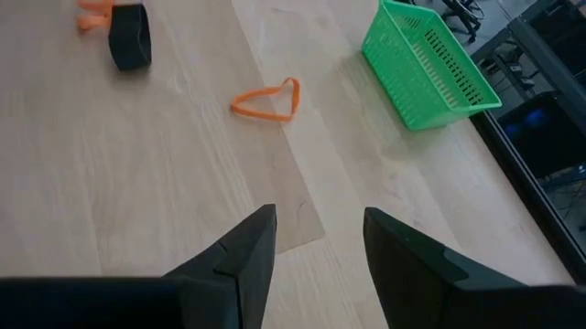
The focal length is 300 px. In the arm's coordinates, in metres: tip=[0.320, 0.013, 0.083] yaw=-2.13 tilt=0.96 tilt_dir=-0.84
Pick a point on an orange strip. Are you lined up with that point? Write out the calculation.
Orange strip: at (284, 118)
Going straight down, the gripper lands at: (254, 269)
Error right in the image ≈ 0.016 m
Error up in the image ≈ 0.126 m
Image right, in the arm's axes = (cos(yaw), sin(yaw)) = (cos(-2.13), sin(-2.13)) = (-0.531, -0.848)
Image up, in the arm's axes = (-sin(yaw), cos(yaw)) = (0.848, -0.531)
Move = error right × image right + error up × image up = 0.016 × (-0.531, -0.848) + 0.126 × (0.848, -0.531) = (0.098, -0.080) m
Target = tip + move = (0.320, 0.013) + (0.098, -0.080) = (0.418, -0.067) m
Distance to move = √(0.098² + (-0.080)²) = 0.127 m
Lined up (within 0.02 m)? 0.127 ≥ 0.02, so no
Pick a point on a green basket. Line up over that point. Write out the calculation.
Green basket: at (454, 82)
Going straight down, the gripper lands at: (254, 269)
Error right in the image ≈ 0.234 m
Error up in the image ≈ 0.241 m
Image right, in the arm's axes = (cos(yaw), sin(yaw)) = (cos(-2.13), sin(-2.13)) = (-0.531, -0.848)
Image up, in the arm's axes = (-sin(yaw), cos(yaw)) = (0.848, -0.531)
Move = error right × image right + error up × image up = 0.234 × (-0.531, -0.848) + 0.241 × (0.848, -0.531) = (0.080, -0.326) m
Target = tip + move = (0.320, 0.013) + (0.080, -0.326) = (0.400, -0.313) m
Distance to move = √(0.080² + (-0.326)²) = 0.336 m
Lined up before the move (within 0.02 m)? 0.336 ≥ 0.02, so no
